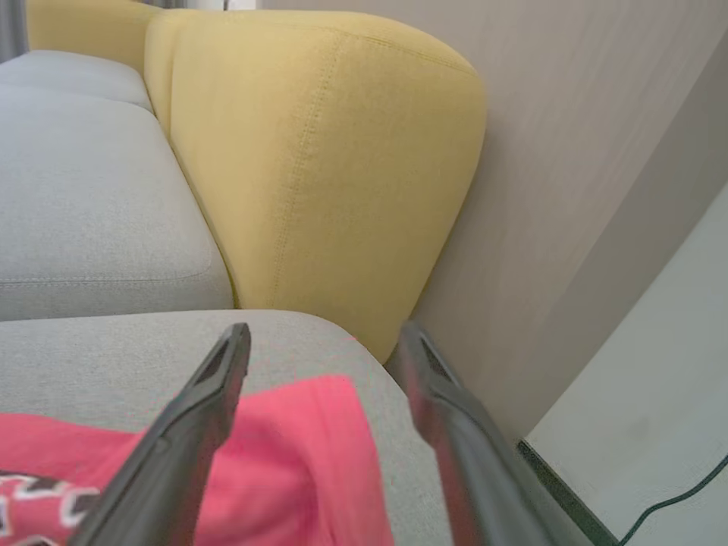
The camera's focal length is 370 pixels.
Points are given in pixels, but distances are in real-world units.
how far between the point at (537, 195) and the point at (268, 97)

14.6 inches.

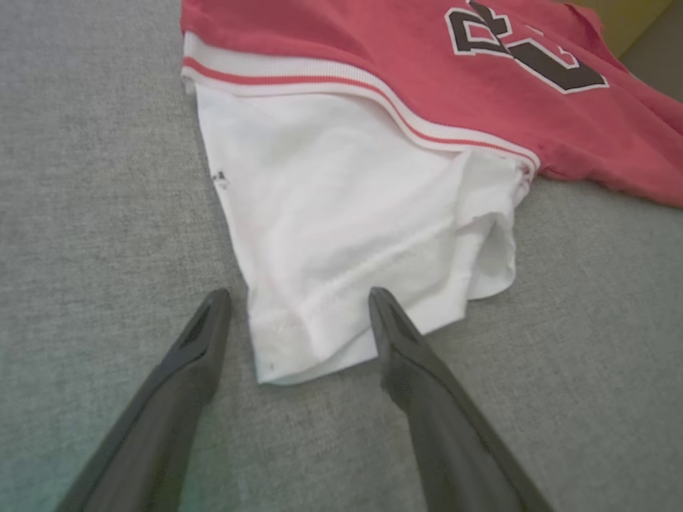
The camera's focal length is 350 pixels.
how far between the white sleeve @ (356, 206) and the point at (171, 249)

2.5 inches.

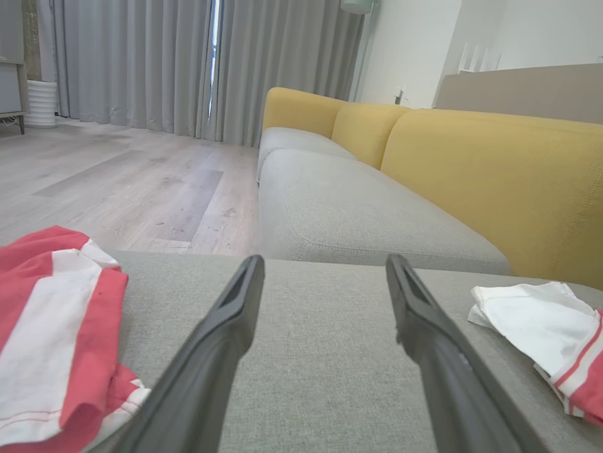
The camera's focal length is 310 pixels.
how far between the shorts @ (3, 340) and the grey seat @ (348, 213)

23.8 inches.

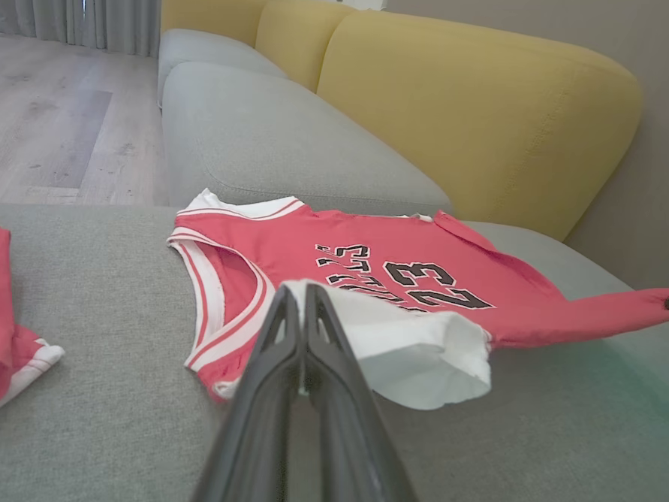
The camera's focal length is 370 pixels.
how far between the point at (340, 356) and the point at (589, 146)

35.9 inches.

